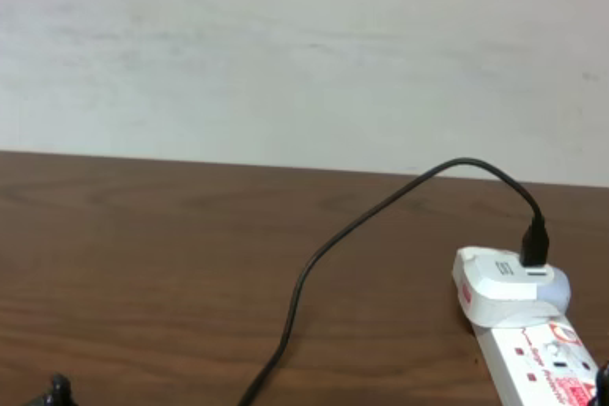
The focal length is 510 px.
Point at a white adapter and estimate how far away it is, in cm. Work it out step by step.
Location: (513, 296)
Edge pixels: (492, 380), (585, 350)
Size in pixels = sqrt((585 - 492)**2 + (380 - 350)**2) = 98 px
Physical size ~ 6.2 cm
Distance = focal length * physical size / size in pixels = 510 * 6.2 / 98 = 32.3 cm
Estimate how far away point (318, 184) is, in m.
0.576
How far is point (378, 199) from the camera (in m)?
0.551
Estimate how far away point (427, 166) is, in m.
0.619
